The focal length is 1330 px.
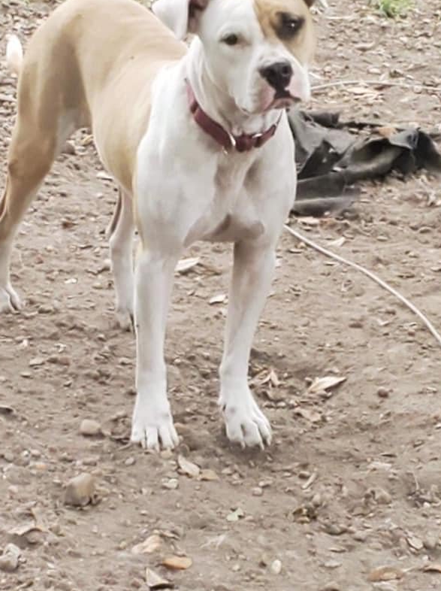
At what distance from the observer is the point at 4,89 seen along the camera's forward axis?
7219mm

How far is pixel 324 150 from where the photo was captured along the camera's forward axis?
6.58 meters

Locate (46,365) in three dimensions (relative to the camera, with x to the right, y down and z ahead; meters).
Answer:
(-0.62, 0.25, 4.78)

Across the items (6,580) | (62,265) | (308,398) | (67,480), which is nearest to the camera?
(6,580)

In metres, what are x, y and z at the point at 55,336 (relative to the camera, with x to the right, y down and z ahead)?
(-0.62, 0.15, 5.02)

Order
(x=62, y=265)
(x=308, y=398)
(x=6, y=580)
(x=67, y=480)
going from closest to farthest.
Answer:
(x=6, y=580)
(x=67, y=480)
(x=308, y=398)
(x=62, y=265)

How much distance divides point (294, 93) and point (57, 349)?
67.9 inches

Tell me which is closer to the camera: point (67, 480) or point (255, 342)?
point (67, 480)

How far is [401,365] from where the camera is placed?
484cm

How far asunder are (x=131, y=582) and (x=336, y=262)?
256 centimetres

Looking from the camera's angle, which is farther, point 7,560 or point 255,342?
point 255,342

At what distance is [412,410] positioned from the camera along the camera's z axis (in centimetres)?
454

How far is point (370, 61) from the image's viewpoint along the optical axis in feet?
26.2

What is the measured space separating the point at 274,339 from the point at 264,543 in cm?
143

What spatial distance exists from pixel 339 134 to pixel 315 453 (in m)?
2.77

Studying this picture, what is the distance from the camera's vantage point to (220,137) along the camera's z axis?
3.91 meters

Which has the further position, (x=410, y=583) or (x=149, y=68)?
(x=149, y=68)

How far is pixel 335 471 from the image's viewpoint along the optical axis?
4.28 meters

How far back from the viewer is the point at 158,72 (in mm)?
4370

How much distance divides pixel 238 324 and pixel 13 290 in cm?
131

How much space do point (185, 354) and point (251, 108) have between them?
1519mm

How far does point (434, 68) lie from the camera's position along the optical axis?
789 cm

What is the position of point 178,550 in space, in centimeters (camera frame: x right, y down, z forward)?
(-12, 71, 370)
